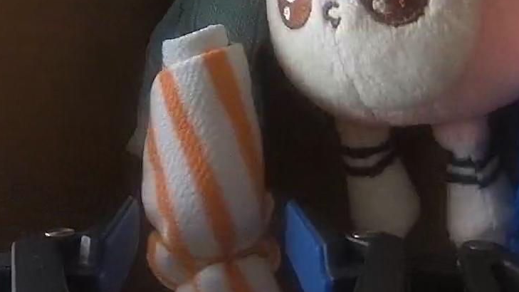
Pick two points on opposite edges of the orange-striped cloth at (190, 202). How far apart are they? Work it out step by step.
Physical span ≈ 3.2 cm
Edge pixels: (146, 211), (265, 187)
Span in pixels = √((265 - 146)² + (211 - 187)²) = 121 px
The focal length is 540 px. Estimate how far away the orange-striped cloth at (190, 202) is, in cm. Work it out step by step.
Distance from the camera = focal length × physical span / span in pixels = 540 × 3.2 / 121 = 14.3 cm
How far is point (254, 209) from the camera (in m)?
0.136
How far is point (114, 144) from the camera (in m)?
0.245
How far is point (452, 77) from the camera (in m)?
0.136
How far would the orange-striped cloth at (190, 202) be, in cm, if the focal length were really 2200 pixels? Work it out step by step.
Distance from the camera = focal length × physical span / span in pixels = 2200 × 3.2 / 121 = 58.2 cm
